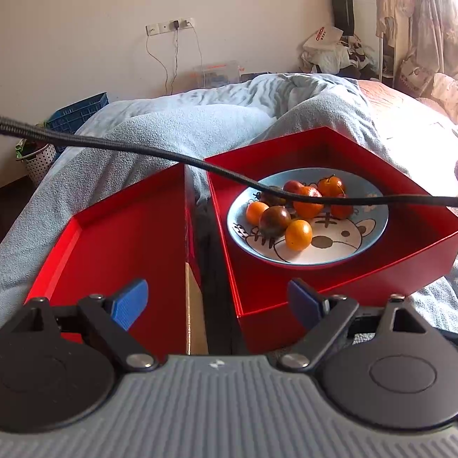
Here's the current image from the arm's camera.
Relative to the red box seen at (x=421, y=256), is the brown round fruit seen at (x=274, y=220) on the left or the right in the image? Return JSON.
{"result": "left"}
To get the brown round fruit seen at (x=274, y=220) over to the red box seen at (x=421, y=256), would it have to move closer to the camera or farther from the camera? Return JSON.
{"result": "closer"}
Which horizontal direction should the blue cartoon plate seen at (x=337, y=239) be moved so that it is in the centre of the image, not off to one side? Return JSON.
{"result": "left"}
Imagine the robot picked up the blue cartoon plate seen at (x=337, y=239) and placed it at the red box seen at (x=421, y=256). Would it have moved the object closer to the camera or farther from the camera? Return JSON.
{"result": "closer"}
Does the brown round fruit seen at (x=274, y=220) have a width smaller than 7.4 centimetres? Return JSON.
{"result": true}
